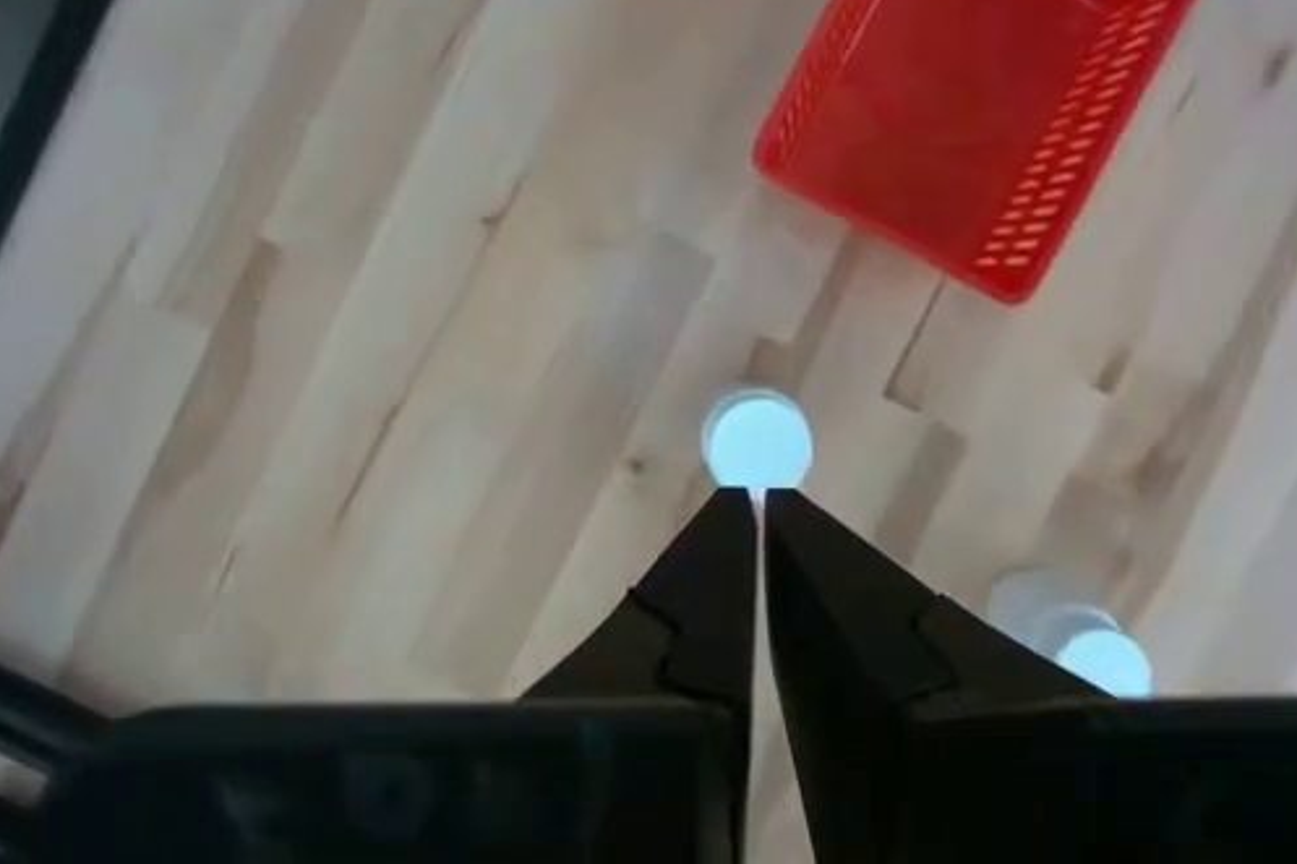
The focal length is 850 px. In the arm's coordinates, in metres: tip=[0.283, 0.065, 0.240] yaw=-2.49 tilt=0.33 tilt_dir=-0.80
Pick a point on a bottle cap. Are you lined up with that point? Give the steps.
Bottle cap: at (758, 437)
Going straight down, the gripper lands at: (745, 431)
Error right in the picture: about 0.004 m
Error up in the picture: about -0.002 m
Picture right, in the arm's axes = (cos(yaw), sin(yaw)) = (cos(-2.49), sin(-2.49)) = (-0.795, -0.606)
Picture up, in the arm's axes = (-sin(yaw), cos(yaw)) = (0.606, -0.795)
Move = error right * picture right + error up * picture up = 0.004 * (-0.795, -0.606) + (-0.002) * (0.606, -0.795) = (-0.004, -0.001) m
New position = tip + move = (0.283, 0.065) + (-0.004, -0.001) = (0.279, 0.064) m
Distance to move = sqrt((-0.004)^2 + (-0.001)^2) = 0.004 m
Lined up (within 0.02 m)? 0.004 < 0.02, so yes
